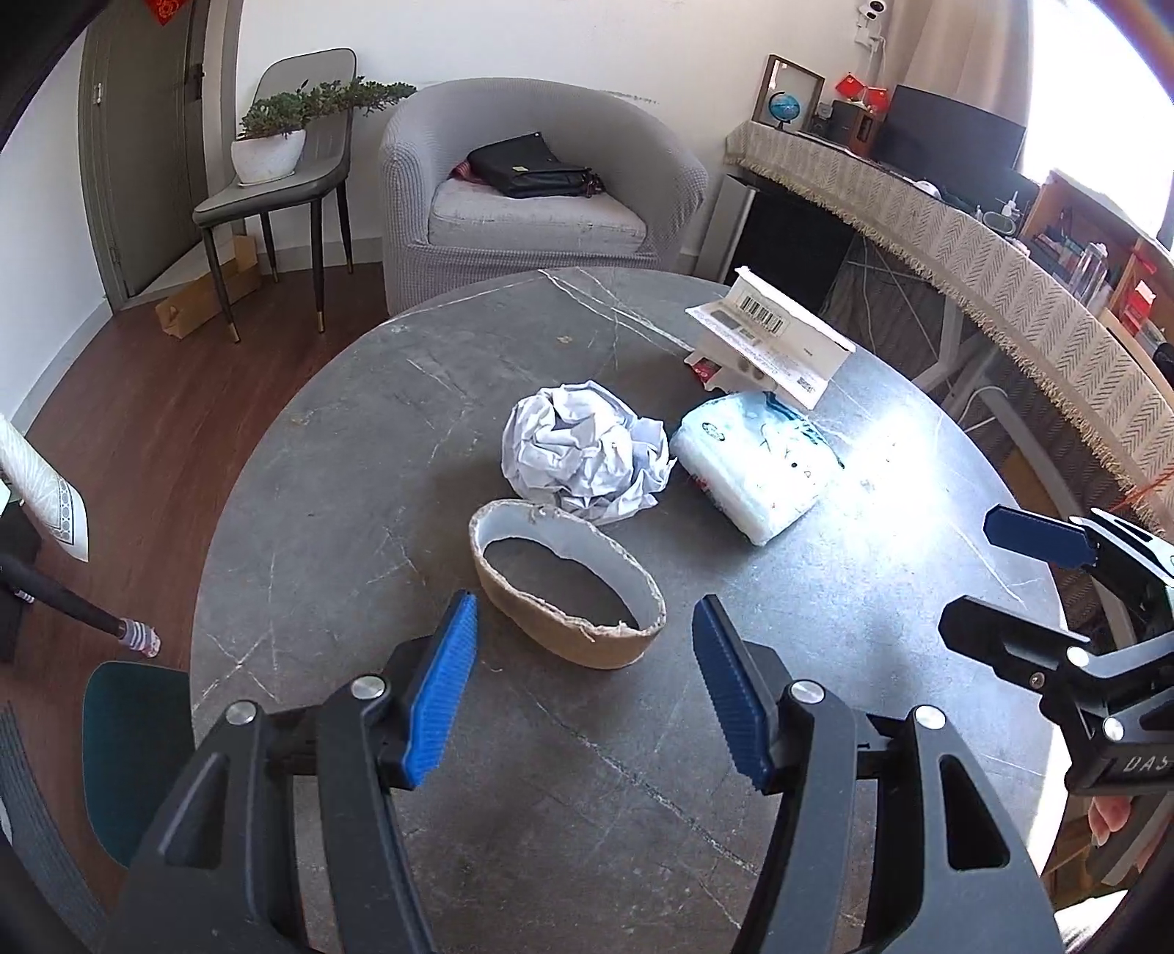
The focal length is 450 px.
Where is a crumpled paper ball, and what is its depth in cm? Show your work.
Position in the image: (588, 452)
Opposite edges: (507, 420), (668, 481)
Apparent size = sqrt((668 - 507)^2 + (481 - 420)^2) = 172 px
Physical size ≈ 5.6 cm
Distance = focal length * physical size / apparent size = 450 * 5.6 / 172 = 14.7 cm
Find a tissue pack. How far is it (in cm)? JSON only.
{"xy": [756, 463], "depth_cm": 16.2}
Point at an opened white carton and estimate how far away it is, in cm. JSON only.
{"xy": [771, 342], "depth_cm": 21.0}
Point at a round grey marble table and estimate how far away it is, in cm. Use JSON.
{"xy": [367, 456], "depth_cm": 16.2}
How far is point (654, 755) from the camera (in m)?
0.111
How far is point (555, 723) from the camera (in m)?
0.114
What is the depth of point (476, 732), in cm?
10.8
